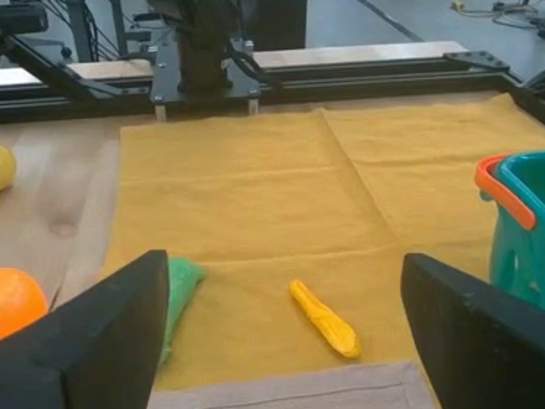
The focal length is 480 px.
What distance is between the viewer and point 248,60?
55.9 cm

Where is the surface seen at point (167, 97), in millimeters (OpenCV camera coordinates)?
(-117, -119, 523)

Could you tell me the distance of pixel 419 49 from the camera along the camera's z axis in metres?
0.68

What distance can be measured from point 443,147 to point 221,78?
248mm

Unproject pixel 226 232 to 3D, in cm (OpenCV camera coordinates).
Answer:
(-3.6, 2.1, 37.2)

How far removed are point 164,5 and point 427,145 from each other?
0.30m

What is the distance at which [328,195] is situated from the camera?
0.41 m

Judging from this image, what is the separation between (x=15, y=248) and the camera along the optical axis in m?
0.36

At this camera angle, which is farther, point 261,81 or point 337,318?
point 261,81

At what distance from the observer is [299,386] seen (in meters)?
0.27

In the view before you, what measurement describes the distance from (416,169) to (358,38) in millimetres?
2861

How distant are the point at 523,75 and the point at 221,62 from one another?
14.26 inches

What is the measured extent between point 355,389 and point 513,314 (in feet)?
0.67

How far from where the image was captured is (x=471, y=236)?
1.209ft

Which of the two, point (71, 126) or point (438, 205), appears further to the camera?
point (71, 126)

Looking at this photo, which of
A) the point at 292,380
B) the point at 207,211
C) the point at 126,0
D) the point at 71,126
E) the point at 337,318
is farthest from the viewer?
the point at 126,0

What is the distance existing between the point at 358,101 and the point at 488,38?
312.9 centimetres

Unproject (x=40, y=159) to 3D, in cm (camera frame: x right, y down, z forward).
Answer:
(-23.2, -4.5, 46.2)

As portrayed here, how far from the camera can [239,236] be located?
0.37 m

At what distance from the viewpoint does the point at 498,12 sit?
3672 mm

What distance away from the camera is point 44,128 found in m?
0.51

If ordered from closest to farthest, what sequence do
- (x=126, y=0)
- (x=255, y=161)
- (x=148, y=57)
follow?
(x=255, y=161), (x=148, y=57), (x=126, y=0)

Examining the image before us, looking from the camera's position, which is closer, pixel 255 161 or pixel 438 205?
pixel 438 205
